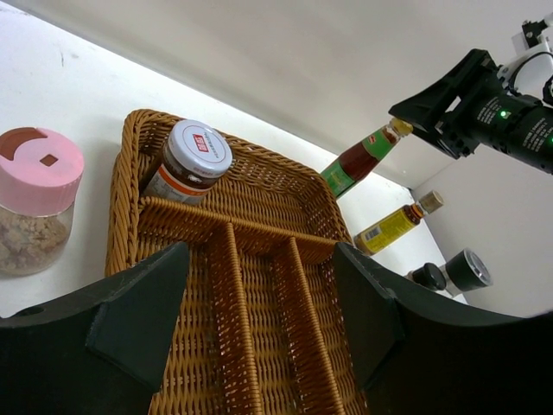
How far do I need to slide sideways to line up with the white-capped jar at pixel (196, 149)?
Left 6.1 centimetres

whats the distance to the pink-capped jar at pixel (39, 160) from the gripper fingers
15.2 centimetres

